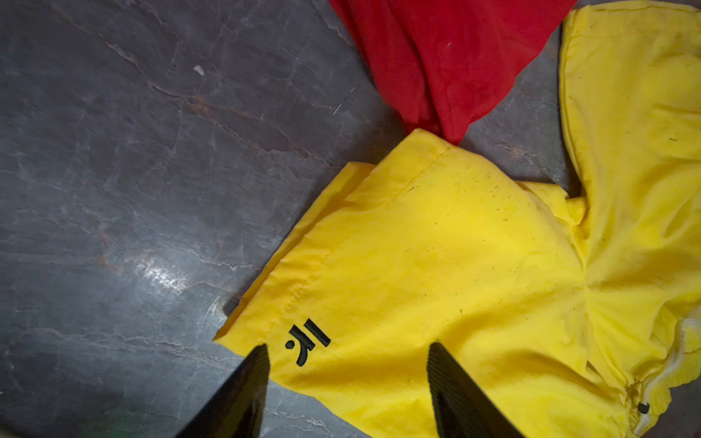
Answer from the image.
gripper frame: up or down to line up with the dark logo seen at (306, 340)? Down.
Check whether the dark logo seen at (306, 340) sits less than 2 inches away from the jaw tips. Nope.
